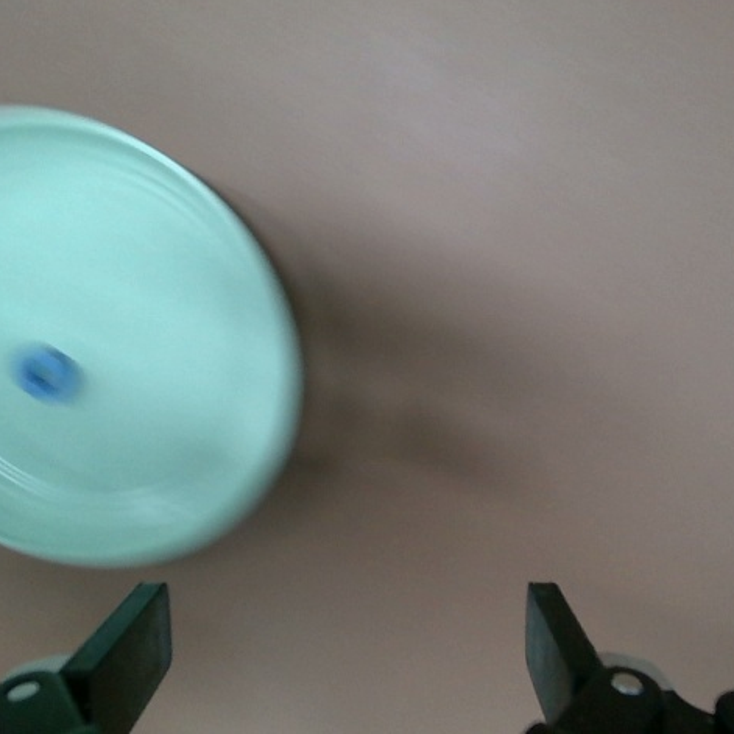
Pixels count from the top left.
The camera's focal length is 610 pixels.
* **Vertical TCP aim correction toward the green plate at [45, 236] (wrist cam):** up
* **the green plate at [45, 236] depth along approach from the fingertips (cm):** 11
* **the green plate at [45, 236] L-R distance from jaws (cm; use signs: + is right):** -14
